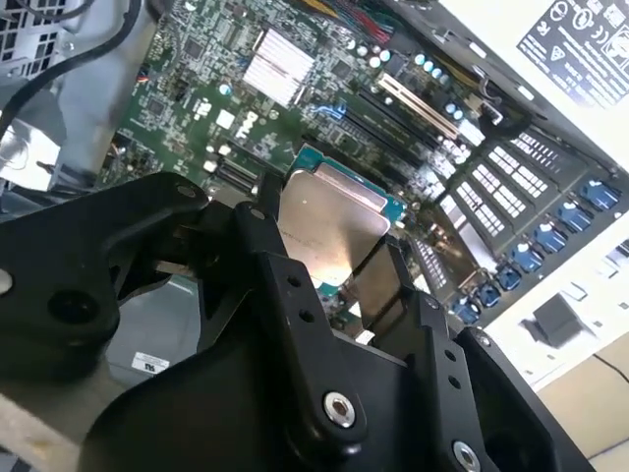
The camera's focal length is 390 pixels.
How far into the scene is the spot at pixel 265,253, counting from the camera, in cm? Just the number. 9.1
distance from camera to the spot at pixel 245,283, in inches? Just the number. 3.6
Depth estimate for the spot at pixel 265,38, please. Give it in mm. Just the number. 297
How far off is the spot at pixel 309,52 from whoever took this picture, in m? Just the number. 0.306
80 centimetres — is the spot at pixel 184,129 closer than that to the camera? yes
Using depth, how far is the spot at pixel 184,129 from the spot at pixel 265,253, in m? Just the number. 0.285
